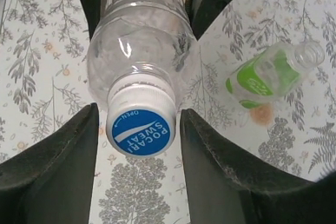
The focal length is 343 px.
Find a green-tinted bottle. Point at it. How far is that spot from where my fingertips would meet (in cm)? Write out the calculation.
Where the fingertips would meet: at (139, 115), depth: about 14.9 cm
Green-tinted bottle: at (265, 73), depth: about 40.7 cm
Forward = object depth - fingertip depth = 40.7 - 14.9 = 25.8 cm
Right of the fingertips: about 14.7 cm
Down from the fingertips: about -1.7 cm
Straight-line distance = sqrt(forward^2 + right^2 + down^2) = sqrt(25.8^2 + 14.7^2 + (-1.7)^2) = 29.7 cm
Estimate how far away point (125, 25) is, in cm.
17.5
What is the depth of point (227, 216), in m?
0.066
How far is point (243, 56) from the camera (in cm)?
53.5
